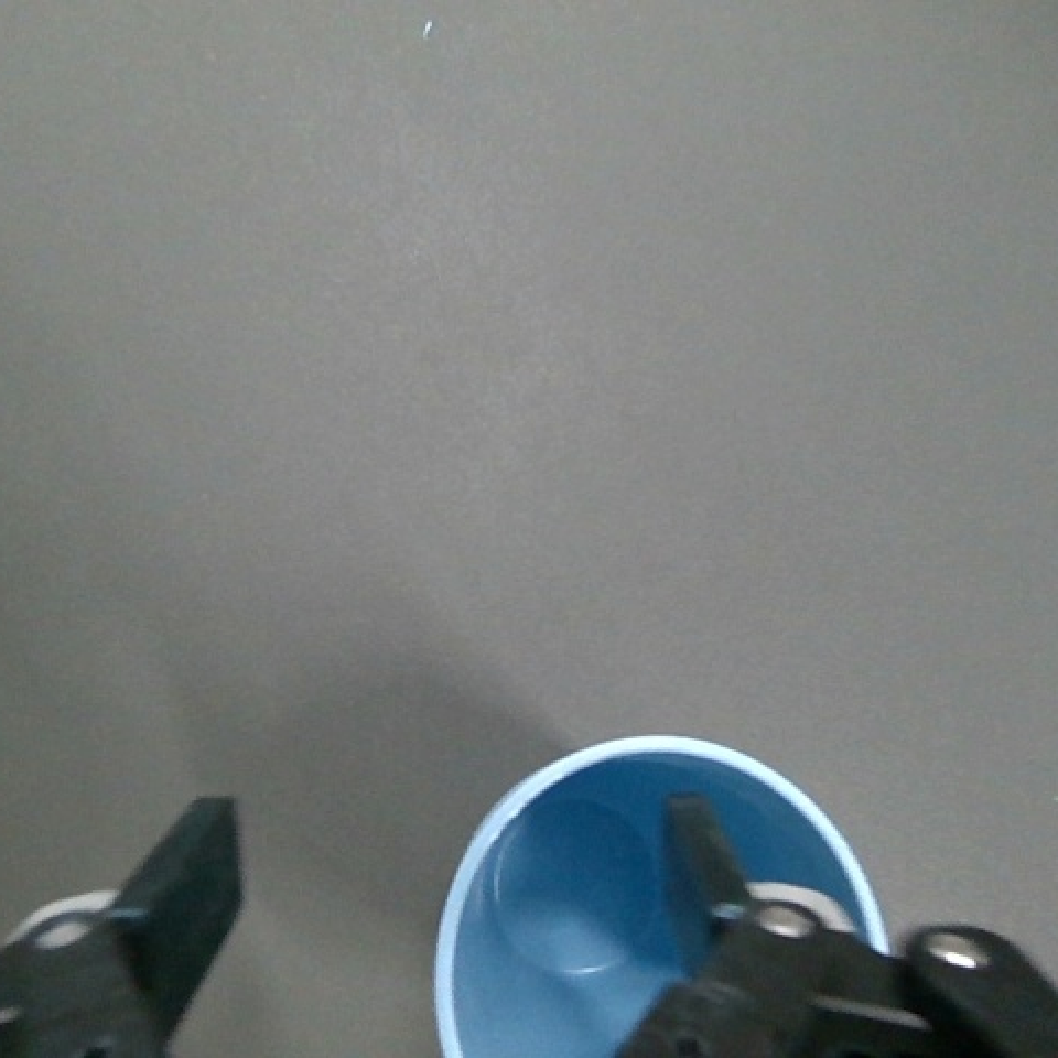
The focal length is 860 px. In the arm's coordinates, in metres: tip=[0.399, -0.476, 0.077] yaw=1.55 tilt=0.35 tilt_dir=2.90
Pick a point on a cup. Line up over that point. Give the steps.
Cup: at (556, 946)
Going straight down, the gripper lands at: (450, 828)
Gap right in the picture ≈ 0.028 m
Gap up in the picture ≈ -0.030 m
Picture right, in the arm's axes = (cos(yaw), sin(yaw)) = (cos(1.55), sin(1.55)) = (0.021, 1.000)
Picture up, in the arm's axes = (-sin(yaw), cos(yaw)) = (-1.000, 0.021)
Move = gap right × picture right + gap up × picture up = 0.028 × (0.021, 1.000) + (-0.030) × (-1.000, 0.021) = (0.031, 0.027) m
New position = tip + move = (0.399, -0.476) + (0.031, 0.027) = (0.430, -0.449) m
Distance to move = √(0.031² + 0.027²) = 0.041 m
Lined up already (within 0.02 m)? 0.041 ≥ 0.02, so no
